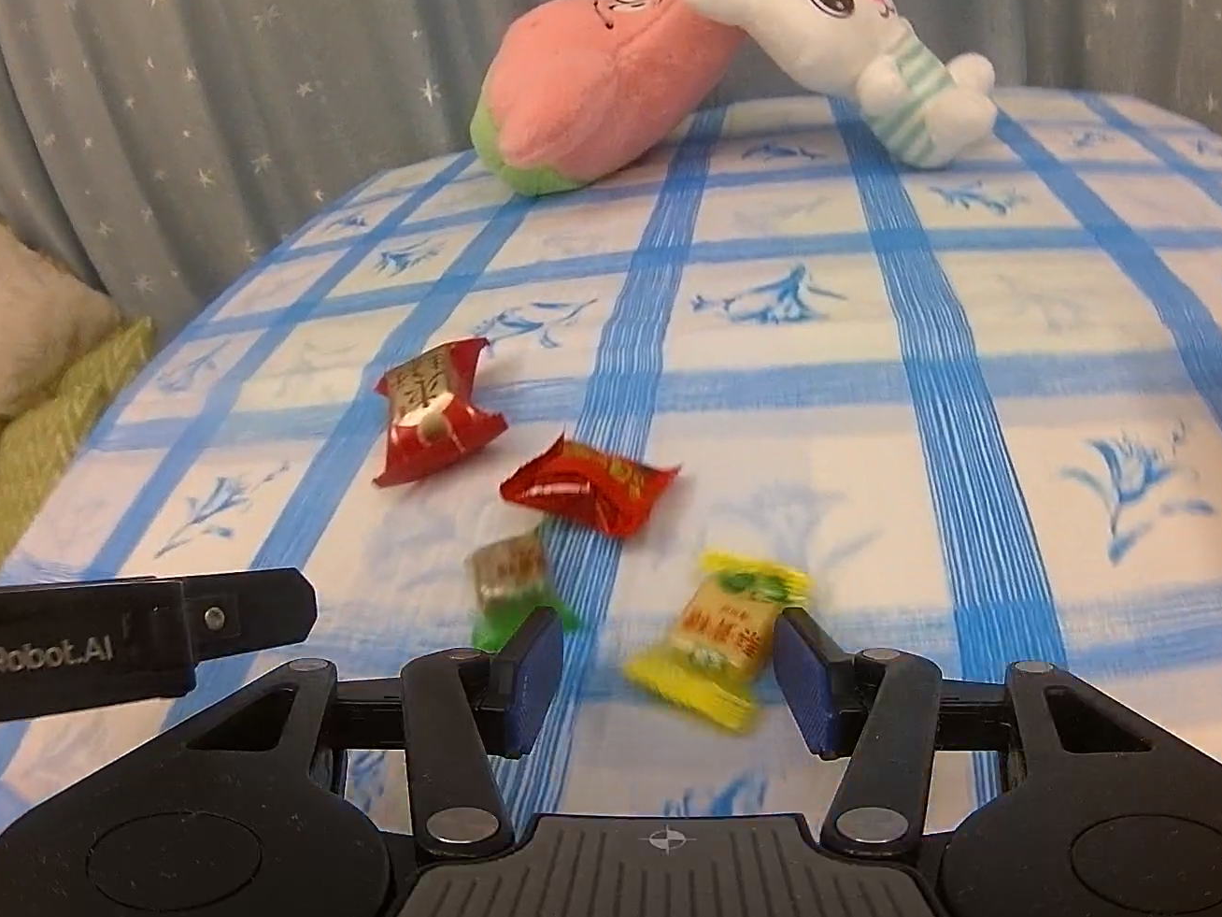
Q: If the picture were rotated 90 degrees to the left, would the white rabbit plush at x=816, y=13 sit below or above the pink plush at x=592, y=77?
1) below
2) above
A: 2
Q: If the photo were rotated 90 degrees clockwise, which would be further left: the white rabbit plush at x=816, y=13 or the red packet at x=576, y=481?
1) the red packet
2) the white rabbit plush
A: 1
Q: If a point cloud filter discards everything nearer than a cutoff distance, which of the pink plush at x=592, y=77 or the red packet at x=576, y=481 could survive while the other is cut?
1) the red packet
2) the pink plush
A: 2
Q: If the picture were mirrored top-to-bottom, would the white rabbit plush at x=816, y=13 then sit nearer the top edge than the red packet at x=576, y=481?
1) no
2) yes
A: 1
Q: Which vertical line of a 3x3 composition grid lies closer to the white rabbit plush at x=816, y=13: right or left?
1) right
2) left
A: 1
